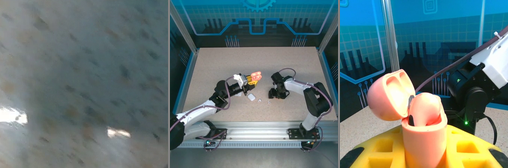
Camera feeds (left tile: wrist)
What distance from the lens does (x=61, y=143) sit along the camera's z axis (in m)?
0.09

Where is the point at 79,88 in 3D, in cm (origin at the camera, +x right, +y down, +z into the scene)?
(-0.1, 0.1, 8.4)

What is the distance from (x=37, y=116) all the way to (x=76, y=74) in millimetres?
19

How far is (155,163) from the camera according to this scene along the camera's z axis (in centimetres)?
8.5

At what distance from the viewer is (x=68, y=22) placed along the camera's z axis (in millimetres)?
78

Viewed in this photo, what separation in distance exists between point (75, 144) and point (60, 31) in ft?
0.11

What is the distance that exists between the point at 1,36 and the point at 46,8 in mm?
16

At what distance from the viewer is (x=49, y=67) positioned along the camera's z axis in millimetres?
84

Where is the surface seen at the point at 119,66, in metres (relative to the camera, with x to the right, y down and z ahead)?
(0.010, -0.005, 0.078)

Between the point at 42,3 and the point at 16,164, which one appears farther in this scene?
the point at 16,164

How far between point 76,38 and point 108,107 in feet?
0.07

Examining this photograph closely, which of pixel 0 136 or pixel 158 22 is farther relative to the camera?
pixel 0 136

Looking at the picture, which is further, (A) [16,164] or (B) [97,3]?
(A) [16,164]

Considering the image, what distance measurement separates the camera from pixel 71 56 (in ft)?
0.27

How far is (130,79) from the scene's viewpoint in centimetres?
7.9

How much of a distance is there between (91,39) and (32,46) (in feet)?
0.06

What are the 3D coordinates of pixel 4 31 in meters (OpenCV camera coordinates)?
(-0.022, -0.014, 0.084)

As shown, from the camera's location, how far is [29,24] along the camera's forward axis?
0.267ft

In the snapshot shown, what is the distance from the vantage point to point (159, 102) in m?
0.08

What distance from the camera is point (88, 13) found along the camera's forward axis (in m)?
0.08
